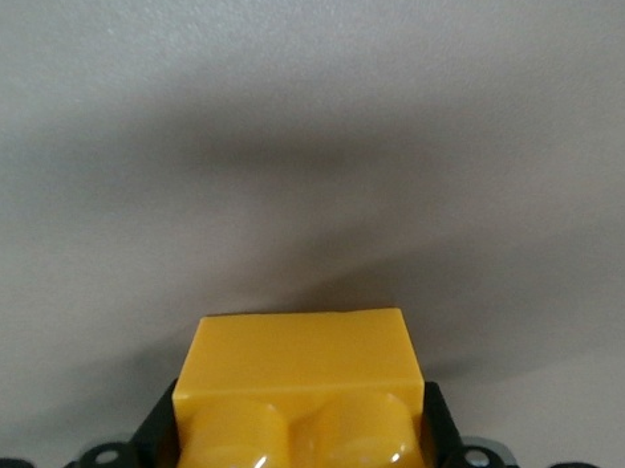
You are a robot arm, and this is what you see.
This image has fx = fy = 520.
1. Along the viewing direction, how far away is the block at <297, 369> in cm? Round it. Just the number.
14
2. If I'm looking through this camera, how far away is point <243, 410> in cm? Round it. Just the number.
13
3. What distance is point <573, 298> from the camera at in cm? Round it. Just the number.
17
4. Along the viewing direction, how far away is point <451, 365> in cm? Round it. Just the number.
17
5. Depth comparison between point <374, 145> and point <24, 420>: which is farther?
point <24, 420>
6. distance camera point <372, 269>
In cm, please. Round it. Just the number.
16
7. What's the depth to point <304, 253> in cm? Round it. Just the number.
16
